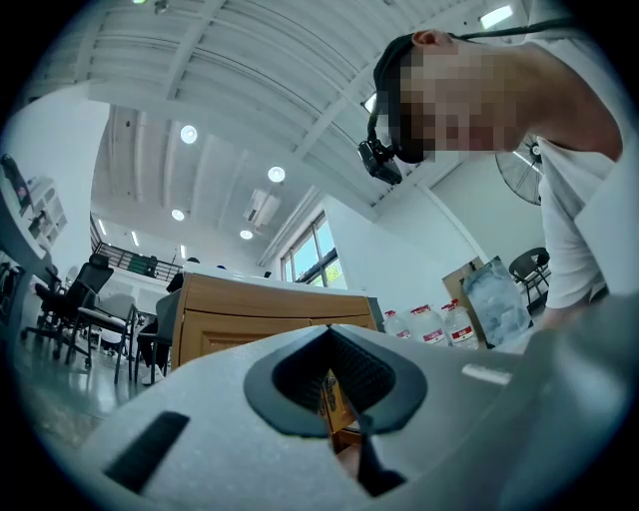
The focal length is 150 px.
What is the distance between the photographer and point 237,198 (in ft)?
17.931

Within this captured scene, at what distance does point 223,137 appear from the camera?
1.340 m

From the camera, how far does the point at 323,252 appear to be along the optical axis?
4.732m

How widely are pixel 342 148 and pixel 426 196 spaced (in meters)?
1.702

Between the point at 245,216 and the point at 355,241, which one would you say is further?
the point at 245,216

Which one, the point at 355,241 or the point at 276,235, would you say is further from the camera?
the point at 276,235

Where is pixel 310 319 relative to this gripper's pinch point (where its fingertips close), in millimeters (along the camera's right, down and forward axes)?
(-45, 118, 254)

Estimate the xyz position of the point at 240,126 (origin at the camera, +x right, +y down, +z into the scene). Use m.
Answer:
(-1.055, -1.588, 1.400)

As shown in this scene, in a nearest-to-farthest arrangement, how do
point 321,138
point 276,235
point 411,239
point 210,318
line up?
point 210,318
point 321,138
point 411,239
point 276,235

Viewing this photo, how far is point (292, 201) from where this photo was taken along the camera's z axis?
19.171 feet

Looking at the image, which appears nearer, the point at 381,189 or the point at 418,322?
the point at 418,322

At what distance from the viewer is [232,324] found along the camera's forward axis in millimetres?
244

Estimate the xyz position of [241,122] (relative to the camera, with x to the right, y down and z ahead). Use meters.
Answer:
(-1.056, -1.660, 1.399)

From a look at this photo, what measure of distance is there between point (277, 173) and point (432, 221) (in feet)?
14.540

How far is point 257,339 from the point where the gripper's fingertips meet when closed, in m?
0.240

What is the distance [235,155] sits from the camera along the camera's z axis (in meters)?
4.154

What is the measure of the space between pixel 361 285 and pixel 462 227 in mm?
2078

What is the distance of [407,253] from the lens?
241.8 cm

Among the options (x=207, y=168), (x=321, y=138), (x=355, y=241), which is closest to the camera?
(x=321, y=138)

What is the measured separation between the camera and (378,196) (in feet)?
9.510

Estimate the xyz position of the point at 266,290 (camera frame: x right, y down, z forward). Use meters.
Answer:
(-0.137, 0.089, 0.333)

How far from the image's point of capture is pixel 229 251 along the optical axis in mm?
6554

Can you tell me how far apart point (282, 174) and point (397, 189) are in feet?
11.498

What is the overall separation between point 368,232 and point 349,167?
142.7 centimetres

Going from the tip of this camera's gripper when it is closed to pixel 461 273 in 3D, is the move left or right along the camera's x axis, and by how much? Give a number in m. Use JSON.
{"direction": "right", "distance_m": 1.904}

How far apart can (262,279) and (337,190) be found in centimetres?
234.9

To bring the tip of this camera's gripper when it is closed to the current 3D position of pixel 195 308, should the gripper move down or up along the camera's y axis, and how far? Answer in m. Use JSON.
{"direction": "down", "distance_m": 0.047}
